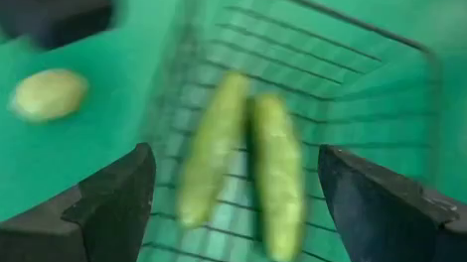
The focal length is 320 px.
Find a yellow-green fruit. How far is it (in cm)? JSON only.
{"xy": [221, 128], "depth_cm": 30.6}
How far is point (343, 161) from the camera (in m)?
0.090
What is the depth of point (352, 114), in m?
0.380
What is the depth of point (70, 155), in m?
0.312
